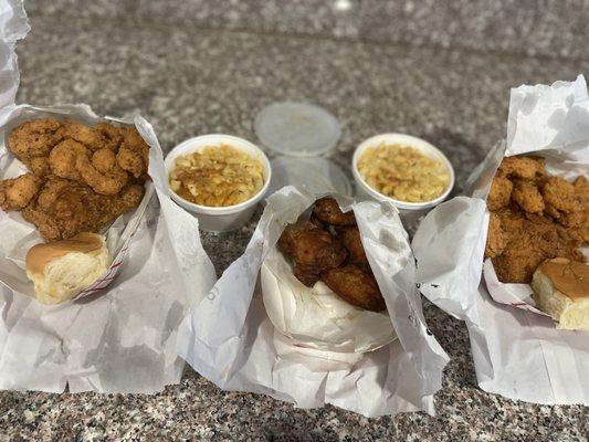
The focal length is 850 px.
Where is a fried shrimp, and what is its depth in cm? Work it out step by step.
Position in the image: (102, 171)
Endpoints: (79, 156), (122, 187)
Size in pixels = √((122 - 79)² + (187 - 156)²) = 53 px
True size ≈ 5.4 cm
Distance = focal length × true size / size in pixels = 850 × 5.4 / 53 = 86.6 cm
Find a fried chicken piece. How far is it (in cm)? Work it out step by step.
Position in the image: (76, 208)
Endpoints: (22, 214), (139, 200)
Size in pixels = √((139 - 22)² + (214 - 200)²) = 118 px
True size ≈ 11.9 cm
Distance = focal length × true size / size in pixels = 850 × 11.9 / 118 = 85.7 cm
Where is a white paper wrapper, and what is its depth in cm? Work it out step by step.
Position in the image: (306, 370)
Endpoints: (189, 315), (437, 341)
Size in pixels = √((437 - 189)² + (341 - 315)²) = 249 px
True size ≈ 23.4 cm
Distance = focal length × true size / size in pixels = 850 × 23.4 / 249 = 79.9 cm
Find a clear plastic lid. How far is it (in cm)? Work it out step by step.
Position in the image: (297, 128)
Endpoints: (254, 123), (339, 135)
Size in pixels = √((339 - 254)² + (135 - 123)²) = 86 px
True size ≈ 11.2 cm
Distance = focal length × true size / size in pixels = 850 × 11.2 / 86 = 110.7 cm
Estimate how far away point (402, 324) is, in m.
0.779
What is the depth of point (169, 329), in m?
0.842
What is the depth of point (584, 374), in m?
0.858
